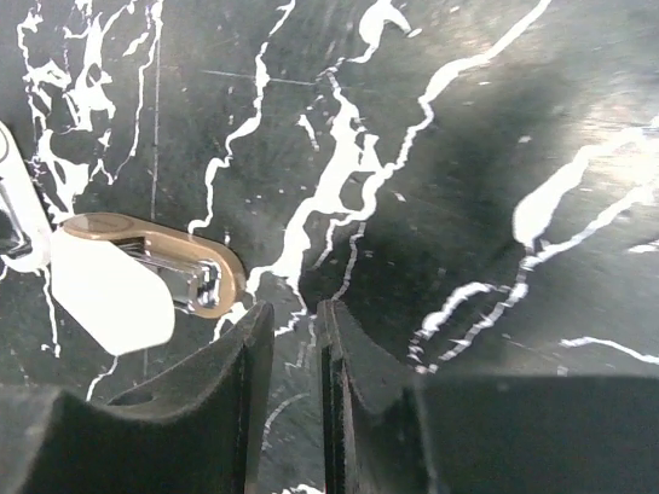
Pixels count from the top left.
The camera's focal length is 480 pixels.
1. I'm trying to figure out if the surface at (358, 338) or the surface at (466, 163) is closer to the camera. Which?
The surface at (358, 338)
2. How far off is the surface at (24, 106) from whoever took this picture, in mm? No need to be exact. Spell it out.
One hundred eighty-seven millimetres
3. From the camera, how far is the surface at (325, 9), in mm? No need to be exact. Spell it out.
One hundred thirty-eight millimetres
